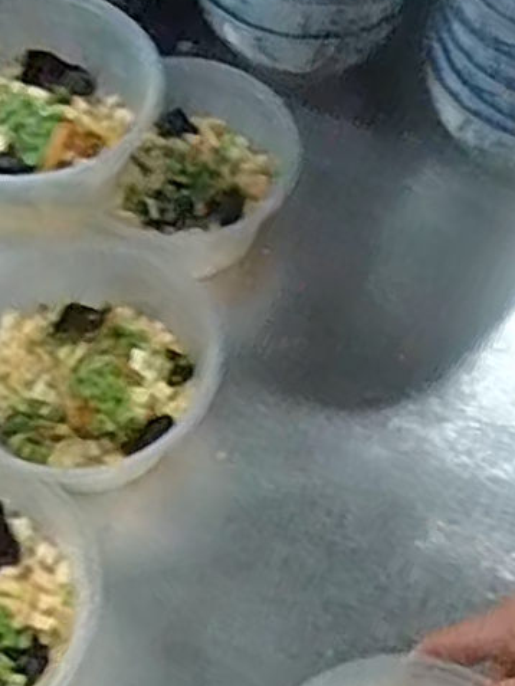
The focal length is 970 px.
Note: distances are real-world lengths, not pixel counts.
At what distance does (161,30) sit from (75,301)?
0.301 meters

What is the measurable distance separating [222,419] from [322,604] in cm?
14.1

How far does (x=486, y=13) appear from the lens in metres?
0.657

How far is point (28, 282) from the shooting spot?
0.646 m

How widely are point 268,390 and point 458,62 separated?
0.284 meters

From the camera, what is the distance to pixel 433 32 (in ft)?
2.396

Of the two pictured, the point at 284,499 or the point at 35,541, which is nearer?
the point at 35,541

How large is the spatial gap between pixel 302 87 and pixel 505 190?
0.630 feet

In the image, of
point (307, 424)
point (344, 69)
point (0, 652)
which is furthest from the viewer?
point (344, 69)

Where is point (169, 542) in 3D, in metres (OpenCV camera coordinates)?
(-0.058, 0.131, 0.640)

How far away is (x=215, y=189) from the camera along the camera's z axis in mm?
709

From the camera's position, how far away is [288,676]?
602mm

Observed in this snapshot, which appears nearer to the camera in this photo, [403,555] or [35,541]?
[35,541]

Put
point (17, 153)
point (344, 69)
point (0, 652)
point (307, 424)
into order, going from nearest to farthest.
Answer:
1. point (0, 652)
2. point (17, 153)
3. point (307, 424)
4. point (344, 69)

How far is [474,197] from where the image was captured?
80.8cm

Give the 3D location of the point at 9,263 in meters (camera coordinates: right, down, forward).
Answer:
(-0.164, -0.052, 0.642)

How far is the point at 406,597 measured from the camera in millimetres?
624

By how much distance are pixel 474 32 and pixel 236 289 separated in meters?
0.250

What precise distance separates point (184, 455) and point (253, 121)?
26.3 cm

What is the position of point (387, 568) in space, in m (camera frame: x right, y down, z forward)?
(0.085, 0.147, 0.636)

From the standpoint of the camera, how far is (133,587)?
0.627m

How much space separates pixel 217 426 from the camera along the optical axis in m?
0.671
